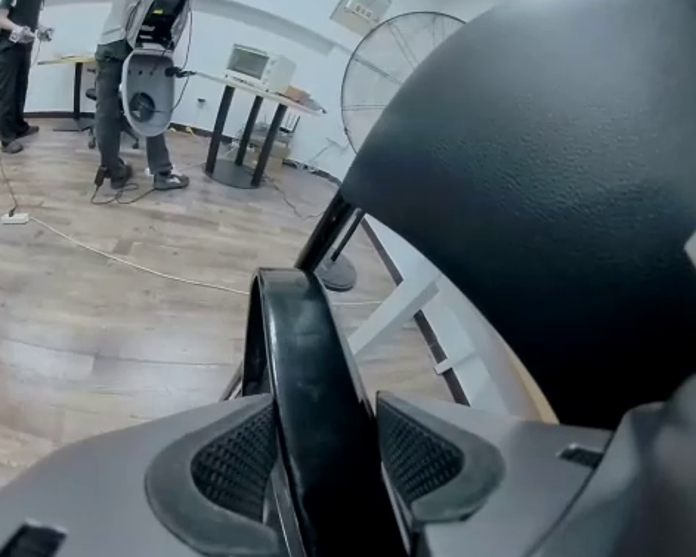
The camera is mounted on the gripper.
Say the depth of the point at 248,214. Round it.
143 centimeters
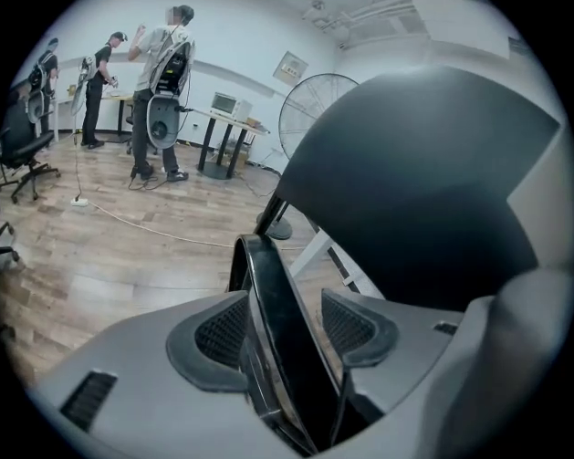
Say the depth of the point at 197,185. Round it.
135 centimeters
